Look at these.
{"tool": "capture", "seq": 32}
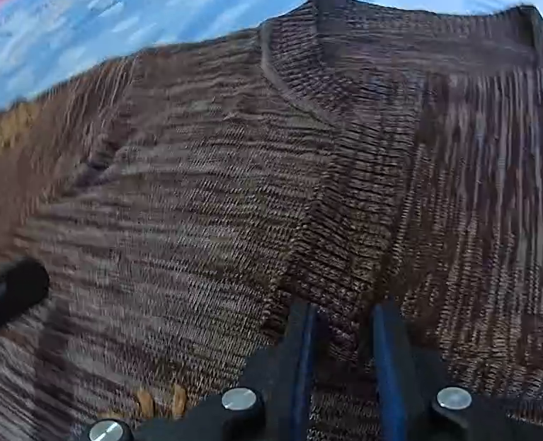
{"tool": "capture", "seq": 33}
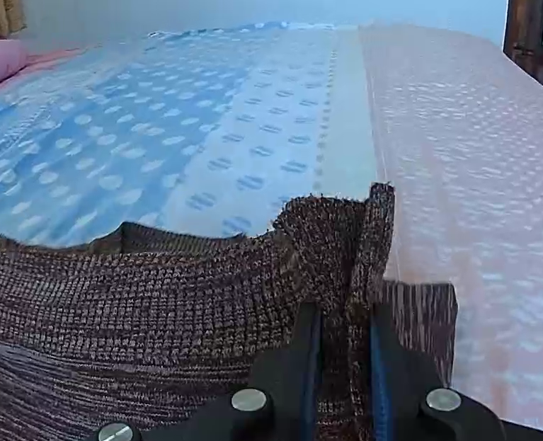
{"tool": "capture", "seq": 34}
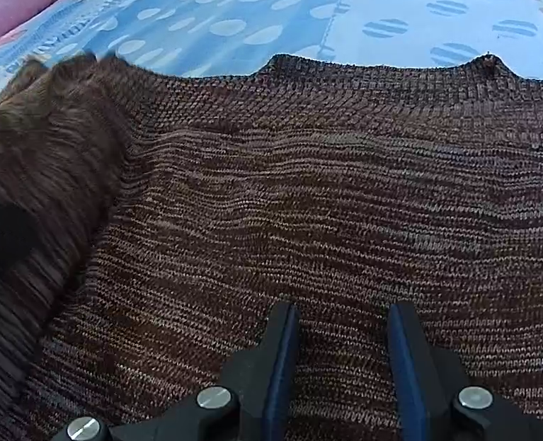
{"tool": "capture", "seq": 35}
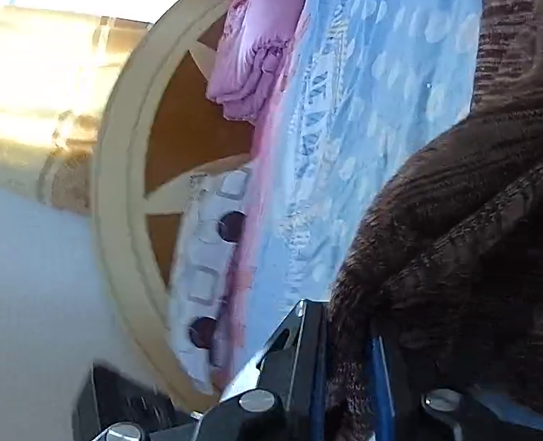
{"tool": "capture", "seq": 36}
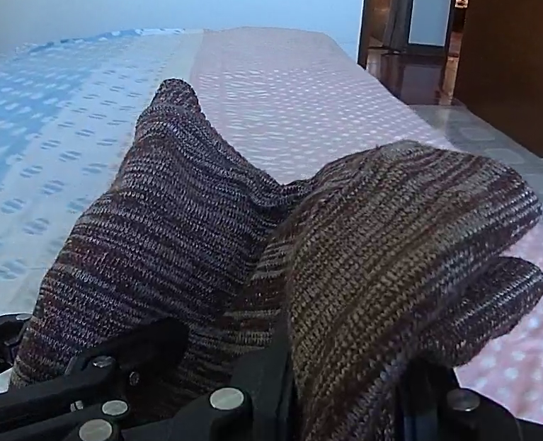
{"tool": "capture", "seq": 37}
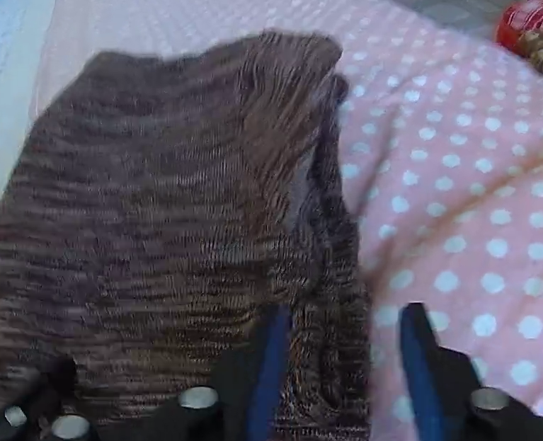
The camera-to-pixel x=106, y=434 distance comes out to 7.6cm.
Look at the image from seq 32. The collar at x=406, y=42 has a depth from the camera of 20.7cm.
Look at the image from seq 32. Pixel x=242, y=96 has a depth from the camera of 20.4cm.
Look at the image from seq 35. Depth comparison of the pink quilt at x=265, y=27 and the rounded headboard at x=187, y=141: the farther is the rounded headboard.
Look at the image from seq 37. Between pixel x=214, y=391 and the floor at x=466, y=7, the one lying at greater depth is the floor at x=466, y=7.
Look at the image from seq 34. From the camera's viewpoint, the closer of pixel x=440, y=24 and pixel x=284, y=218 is pixel x=284, y=218.
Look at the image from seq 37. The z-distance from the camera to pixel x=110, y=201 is 19.6cm.
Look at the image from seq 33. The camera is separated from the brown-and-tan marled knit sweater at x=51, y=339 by 17.1cm.
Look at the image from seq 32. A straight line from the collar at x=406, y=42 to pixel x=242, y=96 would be 9.1cm long.
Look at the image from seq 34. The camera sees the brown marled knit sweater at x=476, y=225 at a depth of 12.8cm.
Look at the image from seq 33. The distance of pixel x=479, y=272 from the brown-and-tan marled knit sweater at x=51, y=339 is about 30.9cm.
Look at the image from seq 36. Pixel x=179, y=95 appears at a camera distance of 18.9cm.
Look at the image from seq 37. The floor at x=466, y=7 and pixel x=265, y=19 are 176.7cm apart.
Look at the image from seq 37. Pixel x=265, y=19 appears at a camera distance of 41.3cm.
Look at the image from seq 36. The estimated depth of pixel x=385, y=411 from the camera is 7.8cm.
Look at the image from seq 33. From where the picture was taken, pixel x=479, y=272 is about 32.5cm away.
